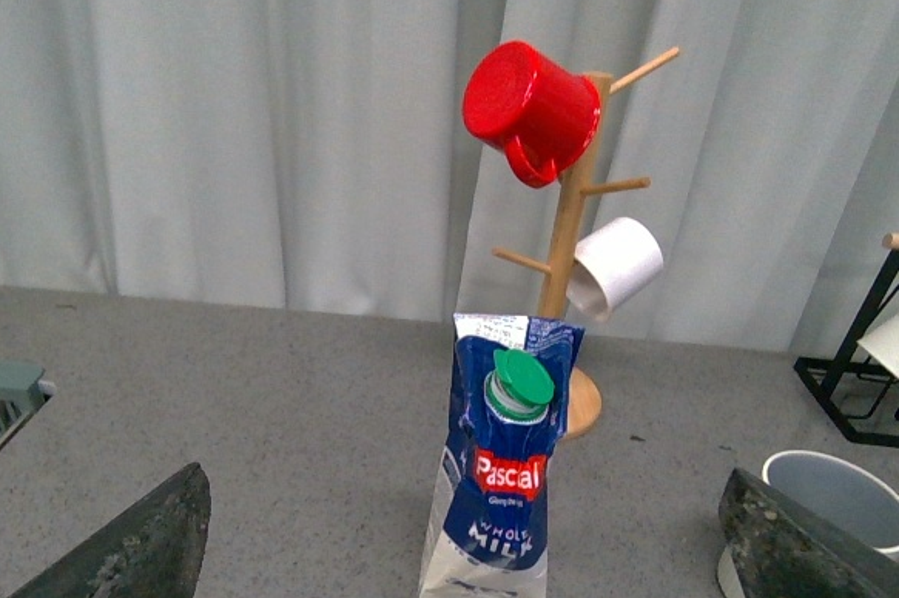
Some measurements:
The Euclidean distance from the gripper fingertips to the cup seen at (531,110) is 355mm.
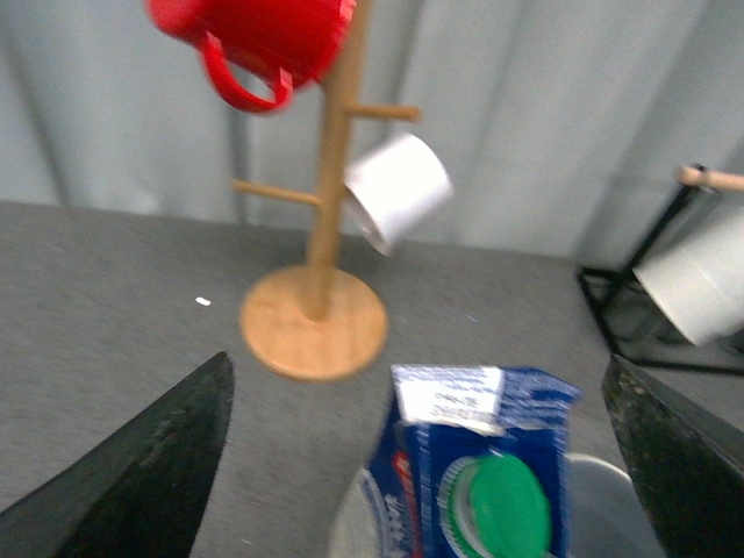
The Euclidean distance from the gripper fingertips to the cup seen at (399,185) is 245mm.
